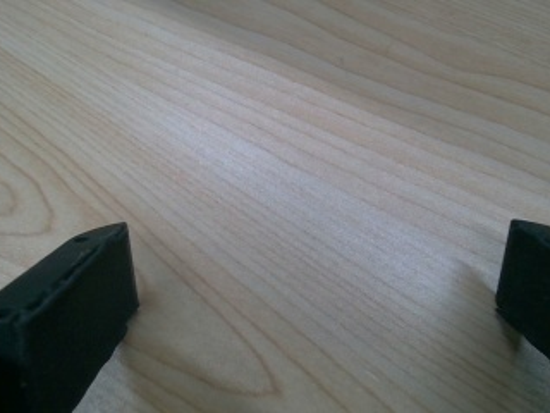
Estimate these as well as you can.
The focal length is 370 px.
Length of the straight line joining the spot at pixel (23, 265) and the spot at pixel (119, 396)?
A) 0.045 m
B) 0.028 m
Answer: A
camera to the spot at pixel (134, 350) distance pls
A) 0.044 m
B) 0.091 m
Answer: B
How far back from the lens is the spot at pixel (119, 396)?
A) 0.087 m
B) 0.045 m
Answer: A
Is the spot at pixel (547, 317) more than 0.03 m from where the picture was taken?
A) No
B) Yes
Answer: B
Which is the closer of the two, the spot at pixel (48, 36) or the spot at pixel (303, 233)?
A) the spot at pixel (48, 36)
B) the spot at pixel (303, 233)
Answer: B
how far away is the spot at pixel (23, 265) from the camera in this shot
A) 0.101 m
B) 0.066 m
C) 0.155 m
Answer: A
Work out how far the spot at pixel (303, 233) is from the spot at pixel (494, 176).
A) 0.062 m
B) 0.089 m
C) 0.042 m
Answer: A
